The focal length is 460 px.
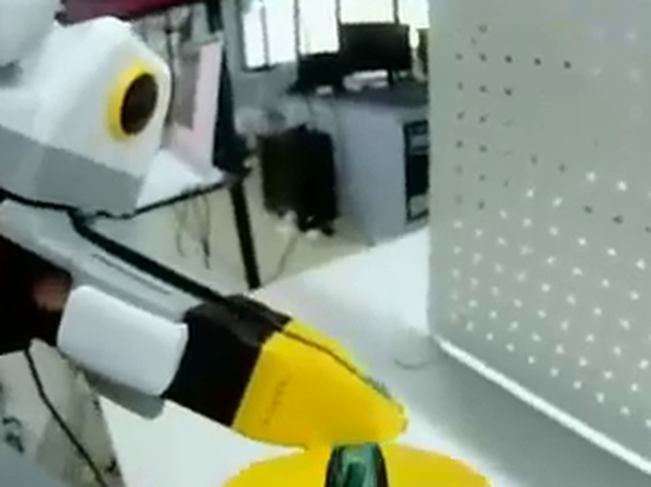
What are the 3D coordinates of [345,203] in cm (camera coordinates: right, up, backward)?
(12.4, 24.2, -277.6)

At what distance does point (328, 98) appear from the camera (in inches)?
104.73

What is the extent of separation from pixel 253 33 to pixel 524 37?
5.370 meters

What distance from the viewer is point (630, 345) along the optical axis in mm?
285

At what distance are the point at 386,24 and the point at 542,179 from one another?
2711 mm

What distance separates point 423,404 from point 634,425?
0.200 metres

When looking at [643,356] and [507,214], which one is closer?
[643,356]

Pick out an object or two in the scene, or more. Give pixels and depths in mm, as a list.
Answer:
- green hook (352, 470): 111 mm

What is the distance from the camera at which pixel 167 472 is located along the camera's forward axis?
1.154 feet

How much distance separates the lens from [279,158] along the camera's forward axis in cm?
272.3

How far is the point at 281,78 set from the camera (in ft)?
15.848

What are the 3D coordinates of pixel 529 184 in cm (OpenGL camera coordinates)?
(15.9, 4.6, -33.1)

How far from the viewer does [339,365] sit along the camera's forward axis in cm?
12.0

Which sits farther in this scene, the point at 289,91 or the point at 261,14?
the point at 261,14

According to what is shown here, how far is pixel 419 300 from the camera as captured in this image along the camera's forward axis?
57.6cm

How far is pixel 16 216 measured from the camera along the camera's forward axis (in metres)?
0.109

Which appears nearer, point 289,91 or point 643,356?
point 643,356

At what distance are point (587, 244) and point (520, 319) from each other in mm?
106
